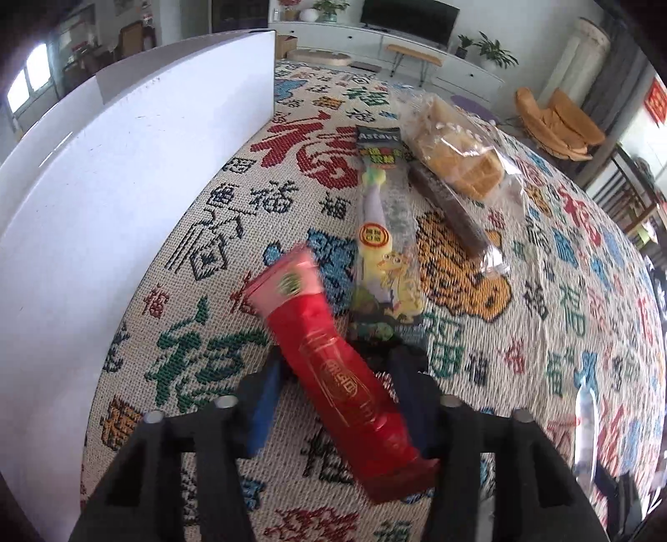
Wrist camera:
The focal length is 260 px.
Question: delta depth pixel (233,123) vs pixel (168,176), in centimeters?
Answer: 4.0 centimetres

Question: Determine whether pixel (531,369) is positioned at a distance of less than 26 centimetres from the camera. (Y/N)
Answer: Y

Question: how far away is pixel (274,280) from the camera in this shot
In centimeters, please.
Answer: 11.3 centimetres

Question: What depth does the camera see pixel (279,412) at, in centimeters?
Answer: 11.1 centimetres

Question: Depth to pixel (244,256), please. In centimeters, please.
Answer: 14.5 centimetres

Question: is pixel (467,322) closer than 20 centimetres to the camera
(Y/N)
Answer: Y

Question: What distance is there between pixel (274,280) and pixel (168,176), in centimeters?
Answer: 9.7 centimetres

